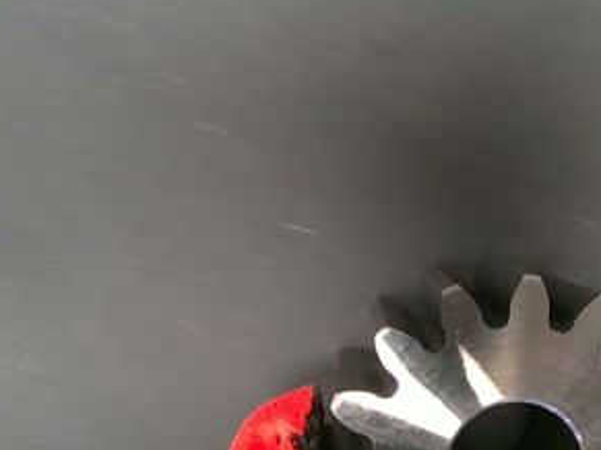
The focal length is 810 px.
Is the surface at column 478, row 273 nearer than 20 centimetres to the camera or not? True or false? True.
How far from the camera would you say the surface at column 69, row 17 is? 10.9 centimetres.
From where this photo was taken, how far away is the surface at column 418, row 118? 10.8 centimetres.
